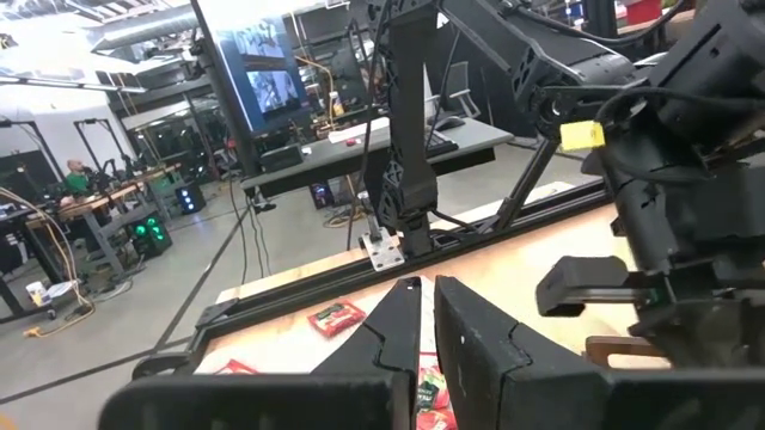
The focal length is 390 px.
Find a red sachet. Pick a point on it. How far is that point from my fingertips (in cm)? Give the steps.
Where the fingertips would meet: at (421, 286), depth: about 11.0 cm
Red sachet: at (341, 315), depth: about 54.9 cm
Forward = object depth - fingertip depth = 54.9 - 11.0 = 43.9 cm
Right of the fingertips: about -7.3 cm
Down from the fingertips: about 11.9 cm
Distance = sqrt(forward^2 + right^2 + down^2) = sqrt(43.9^2 + (-7.3)^2 + 11.9^2) = 46.1 cm
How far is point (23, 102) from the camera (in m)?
4.085
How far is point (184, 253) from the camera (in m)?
4.131
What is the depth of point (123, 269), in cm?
389.0
